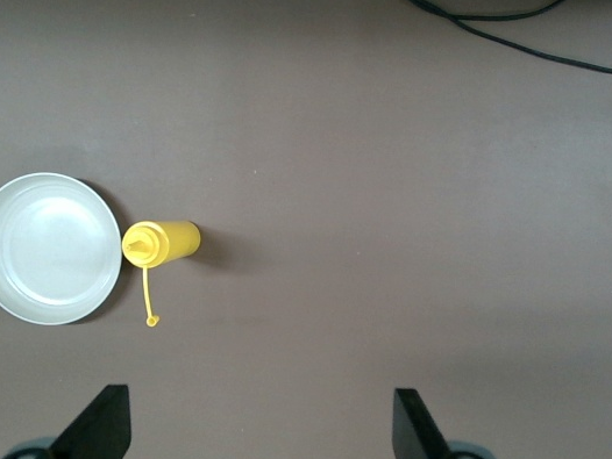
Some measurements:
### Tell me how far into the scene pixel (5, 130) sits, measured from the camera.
Roughly 0.589 meters from the viewpoint.

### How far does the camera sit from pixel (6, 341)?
I'd estimate 0.600 meters.

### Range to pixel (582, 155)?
I'd say 0.572 meters.

